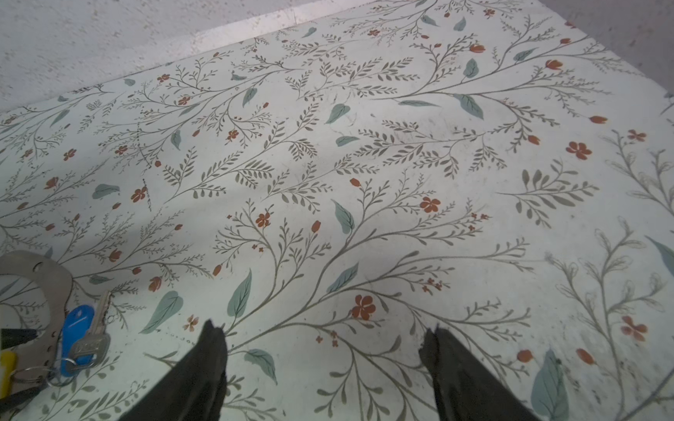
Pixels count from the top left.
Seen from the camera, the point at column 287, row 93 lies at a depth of 30.0 cm.
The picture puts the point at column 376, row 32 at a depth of 33.3 cm.
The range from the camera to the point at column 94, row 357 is 18.9 cm.
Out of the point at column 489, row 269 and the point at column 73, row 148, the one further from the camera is the point at column 73, row 148.
